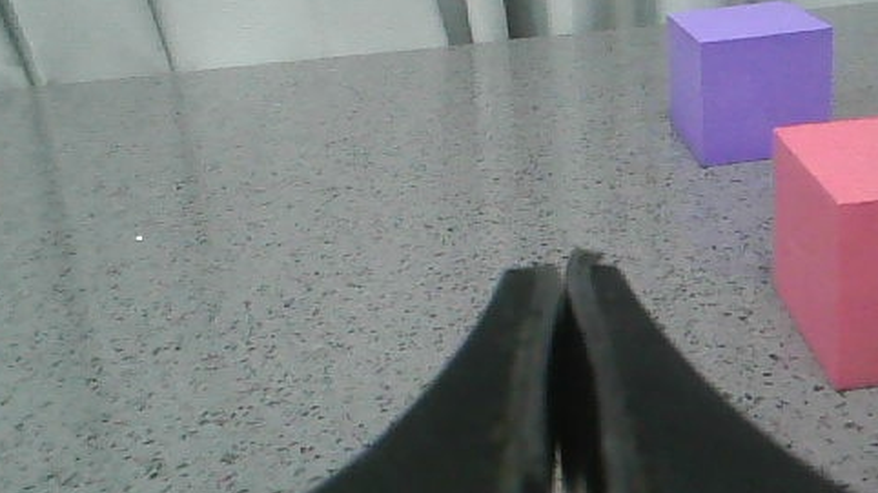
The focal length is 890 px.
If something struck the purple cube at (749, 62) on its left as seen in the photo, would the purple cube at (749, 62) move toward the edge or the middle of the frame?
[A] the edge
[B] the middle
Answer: A
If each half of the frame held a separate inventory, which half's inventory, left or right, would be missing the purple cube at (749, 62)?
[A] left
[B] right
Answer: A
